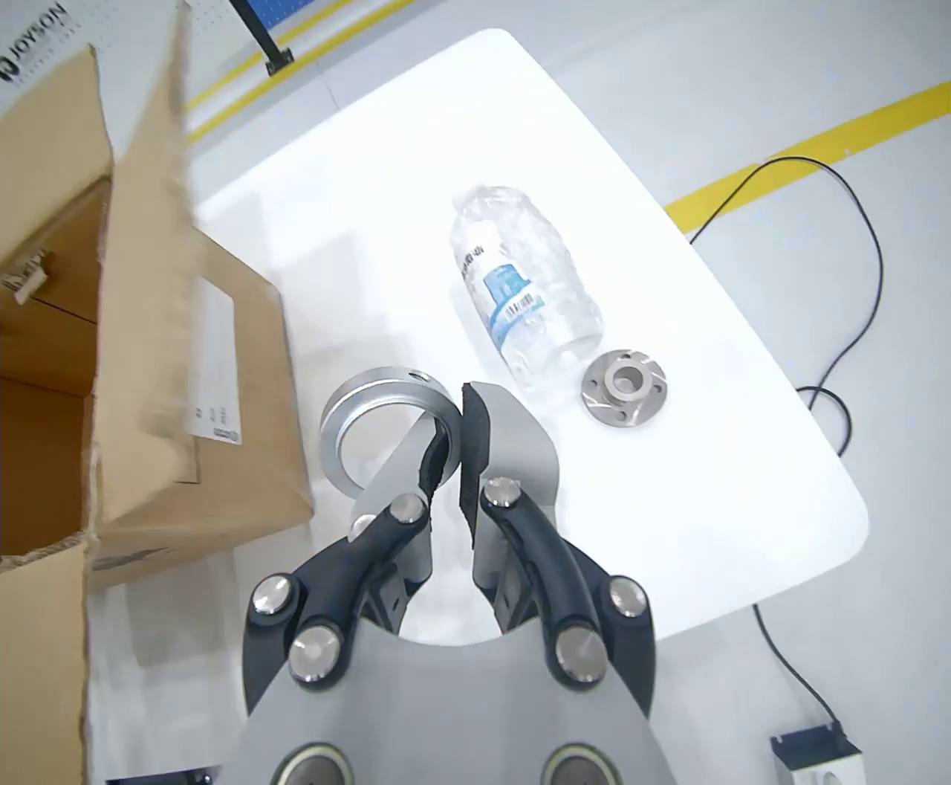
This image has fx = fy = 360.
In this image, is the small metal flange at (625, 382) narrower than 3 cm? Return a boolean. False
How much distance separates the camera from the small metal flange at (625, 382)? 24.9 cm.
